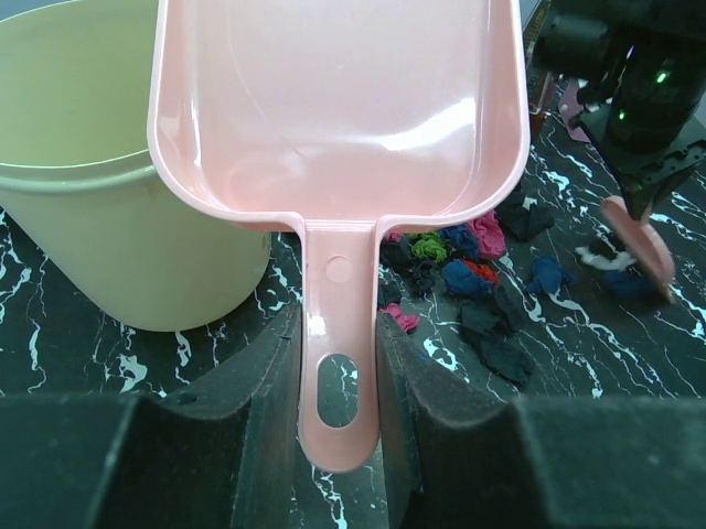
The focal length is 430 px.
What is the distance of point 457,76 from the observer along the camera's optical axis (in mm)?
179

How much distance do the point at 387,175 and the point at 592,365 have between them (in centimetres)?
39.4

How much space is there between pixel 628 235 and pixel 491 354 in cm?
20.9

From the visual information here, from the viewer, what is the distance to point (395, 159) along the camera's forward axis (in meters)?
0.18

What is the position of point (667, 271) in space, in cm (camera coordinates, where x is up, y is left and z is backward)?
(-0.4, -34.1, -45.1)

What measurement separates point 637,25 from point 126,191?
36.3 centimetres

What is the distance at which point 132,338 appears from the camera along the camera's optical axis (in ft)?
1.50

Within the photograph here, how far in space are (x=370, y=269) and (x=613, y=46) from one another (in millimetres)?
298

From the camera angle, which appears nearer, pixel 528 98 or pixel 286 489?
pixel 286 489

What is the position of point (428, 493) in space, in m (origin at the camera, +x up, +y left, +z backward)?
(-0.034, -0.013, -0.065)

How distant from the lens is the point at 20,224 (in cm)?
30.7

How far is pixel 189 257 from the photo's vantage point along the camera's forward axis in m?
0.36

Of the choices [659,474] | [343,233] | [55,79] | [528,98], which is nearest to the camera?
[659,474]

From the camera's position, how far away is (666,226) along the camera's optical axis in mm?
576

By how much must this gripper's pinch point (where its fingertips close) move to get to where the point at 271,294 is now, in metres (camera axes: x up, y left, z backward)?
(-0.012, 0.081, -0.345)

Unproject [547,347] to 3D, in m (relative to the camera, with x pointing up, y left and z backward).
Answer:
(-0.086, -0.220, -0.466)

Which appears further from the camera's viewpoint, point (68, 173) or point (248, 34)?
point (68, 173)

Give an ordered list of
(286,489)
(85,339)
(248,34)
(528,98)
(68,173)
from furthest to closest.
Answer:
(528,98), (85,339), (68,173), (248,34), (286,489)

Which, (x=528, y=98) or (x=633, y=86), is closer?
(x=633, y=86)

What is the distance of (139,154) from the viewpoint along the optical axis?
10.31 inches

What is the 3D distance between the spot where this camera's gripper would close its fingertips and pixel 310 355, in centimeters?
1.6

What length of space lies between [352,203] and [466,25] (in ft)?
0.29

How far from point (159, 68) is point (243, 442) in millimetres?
146

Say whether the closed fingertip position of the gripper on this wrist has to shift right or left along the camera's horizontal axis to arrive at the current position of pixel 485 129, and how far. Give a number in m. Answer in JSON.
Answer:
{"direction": "right", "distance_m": 0.060}

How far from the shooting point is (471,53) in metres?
0.18

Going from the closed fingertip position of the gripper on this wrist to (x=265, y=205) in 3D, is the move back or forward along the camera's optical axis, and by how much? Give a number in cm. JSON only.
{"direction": "forward", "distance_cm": 3.1}

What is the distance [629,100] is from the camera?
13.17 inches
